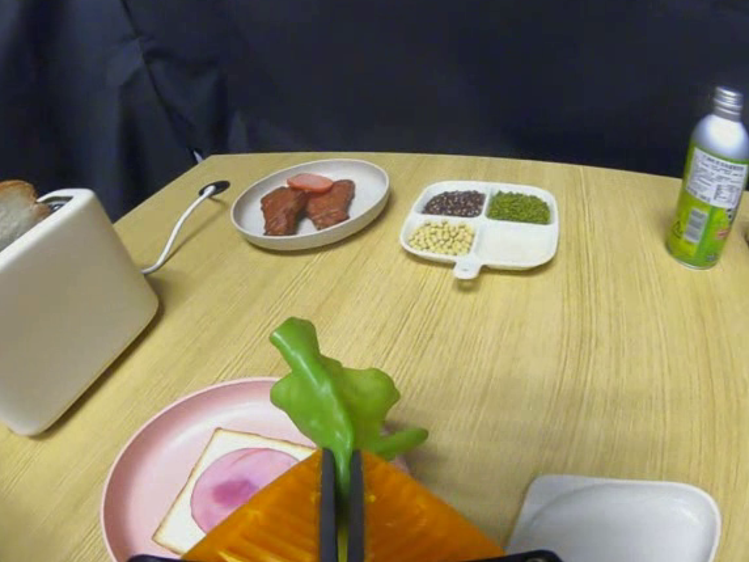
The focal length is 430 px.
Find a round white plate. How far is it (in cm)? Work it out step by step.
Pixel: (364, 173)
Endpoints: (234, 224), (388, 186)
Span in the image = √((388 - 234)² + (224 - 186)²) = 159 px
Actual span ≈ 20.6 cm
Distance from the camera = focal length × actual span / span in the image = 430 × 20.6 / 159 = 55.7 cm
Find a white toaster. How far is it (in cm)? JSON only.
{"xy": [21, 326], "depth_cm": 27.5}
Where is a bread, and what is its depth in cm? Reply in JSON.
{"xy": [3, 208], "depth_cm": 26.2}
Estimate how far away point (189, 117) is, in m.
1.033
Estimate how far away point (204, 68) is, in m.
0.926
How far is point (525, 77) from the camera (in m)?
0.542
